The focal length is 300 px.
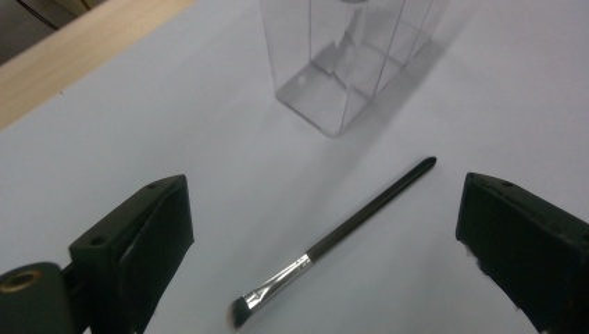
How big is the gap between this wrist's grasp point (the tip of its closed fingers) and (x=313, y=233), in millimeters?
71

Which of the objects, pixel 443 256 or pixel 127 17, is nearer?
pixel 443 256

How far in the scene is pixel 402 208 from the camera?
18.2 centimetres

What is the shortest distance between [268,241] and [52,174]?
0.153m

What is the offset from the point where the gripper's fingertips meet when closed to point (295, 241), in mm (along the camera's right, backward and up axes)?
(-9, -62, -36)

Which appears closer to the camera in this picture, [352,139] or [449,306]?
[449,306]

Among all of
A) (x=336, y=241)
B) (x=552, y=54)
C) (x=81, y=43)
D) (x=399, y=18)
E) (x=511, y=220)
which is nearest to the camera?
(x=511, y=220)

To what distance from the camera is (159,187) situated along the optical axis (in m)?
0.084

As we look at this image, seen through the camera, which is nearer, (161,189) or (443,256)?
(161,189)

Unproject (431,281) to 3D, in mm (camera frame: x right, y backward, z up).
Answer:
(75, -164, -63)

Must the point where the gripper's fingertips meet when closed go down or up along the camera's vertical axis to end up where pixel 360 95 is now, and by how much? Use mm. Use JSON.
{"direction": "up", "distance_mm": 51}

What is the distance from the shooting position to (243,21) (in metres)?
0.253

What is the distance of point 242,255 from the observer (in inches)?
6.82

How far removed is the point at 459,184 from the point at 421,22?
0.103m

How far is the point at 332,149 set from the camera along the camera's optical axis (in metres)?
0.200

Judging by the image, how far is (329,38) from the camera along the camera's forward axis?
0.134 m

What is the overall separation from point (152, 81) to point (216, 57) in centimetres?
5.2

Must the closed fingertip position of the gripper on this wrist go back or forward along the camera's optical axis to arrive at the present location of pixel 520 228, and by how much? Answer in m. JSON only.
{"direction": "back", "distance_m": 0.041}

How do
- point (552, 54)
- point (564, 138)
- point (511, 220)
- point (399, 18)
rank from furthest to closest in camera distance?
point (552, 54), point (564, 138), point (399, 18), point (511, 220)

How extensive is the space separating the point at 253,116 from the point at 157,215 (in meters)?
0.146

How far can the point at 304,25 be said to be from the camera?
140 mm

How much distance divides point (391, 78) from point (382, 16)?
0.089 meters

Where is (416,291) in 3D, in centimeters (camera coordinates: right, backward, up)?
(6.6, -16.2, -6.7)

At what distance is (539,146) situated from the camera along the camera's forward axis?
0.645 feet

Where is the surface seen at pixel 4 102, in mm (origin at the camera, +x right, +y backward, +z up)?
(-246, -254, 55)

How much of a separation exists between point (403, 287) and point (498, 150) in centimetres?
11.1

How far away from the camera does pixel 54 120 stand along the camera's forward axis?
0.216 m
